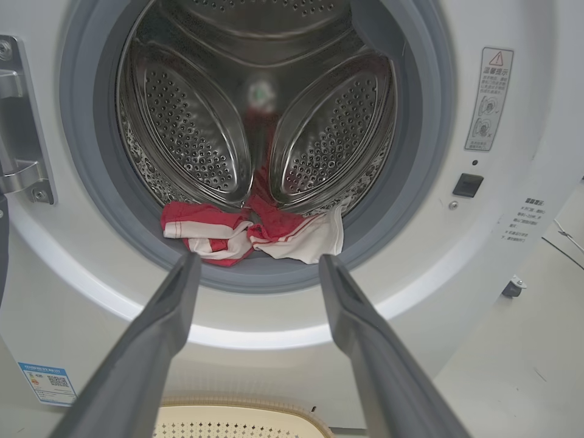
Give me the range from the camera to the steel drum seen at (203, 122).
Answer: Looks like 60.9 cm.
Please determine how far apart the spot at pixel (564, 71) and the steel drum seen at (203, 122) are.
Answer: approx 54.6 cm
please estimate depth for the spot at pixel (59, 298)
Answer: It's about 31.7 cm away.
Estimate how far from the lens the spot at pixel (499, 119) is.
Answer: About 26.6 cm from the camera.
